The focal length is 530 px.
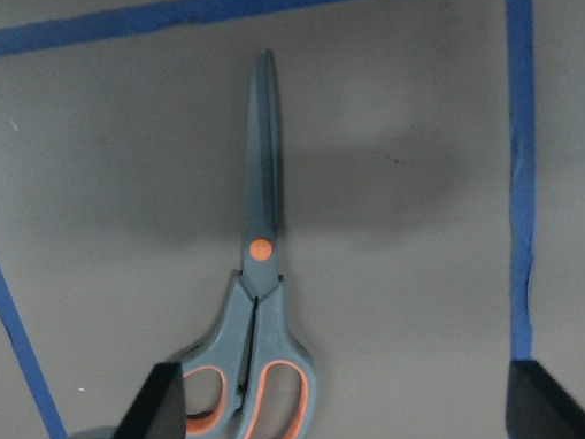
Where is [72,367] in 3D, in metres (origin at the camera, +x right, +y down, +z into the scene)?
(-0.108, 0.072, 0.260)

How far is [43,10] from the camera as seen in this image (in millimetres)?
216

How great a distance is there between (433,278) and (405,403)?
6.7 centimetres

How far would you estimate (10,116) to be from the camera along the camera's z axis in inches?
8.99

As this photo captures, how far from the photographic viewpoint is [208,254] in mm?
241

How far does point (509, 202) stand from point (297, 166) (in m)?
0.093

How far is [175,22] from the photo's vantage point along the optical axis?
0.704 feet

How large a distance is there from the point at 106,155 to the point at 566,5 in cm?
19.5

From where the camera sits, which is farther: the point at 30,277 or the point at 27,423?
the point at 27,423

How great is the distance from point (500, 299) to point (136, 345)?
17.2 cm

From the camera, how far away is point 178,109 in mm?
224

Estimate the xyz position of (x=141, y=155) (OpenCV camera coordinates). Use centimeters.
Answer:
(-6.4, -2.7, 23.0)

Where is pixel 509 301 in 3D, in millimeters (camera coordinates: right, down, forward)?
(99, 37, 239)

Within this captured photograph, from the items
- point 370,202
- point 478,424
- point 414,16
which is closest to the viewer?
point 414,16

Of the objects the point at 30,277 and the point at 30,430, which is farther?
the point at 30,430

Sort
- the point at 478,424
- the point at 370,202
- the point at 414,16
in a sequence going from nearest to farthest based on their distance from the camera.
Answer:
the point at 414,16
the point at 370,202
the point at 478,424

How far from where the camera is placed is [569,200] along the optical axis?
0.226m

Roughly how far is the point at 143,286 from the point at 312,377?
90 millimetres

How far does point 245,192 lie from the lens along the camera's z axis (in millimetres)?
226

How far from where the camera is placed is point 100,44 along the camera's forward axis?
218mm

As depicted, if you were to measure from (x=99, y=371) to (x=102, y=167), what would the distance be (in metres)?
0.102

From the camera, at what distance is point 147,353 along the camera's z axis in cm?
25.6
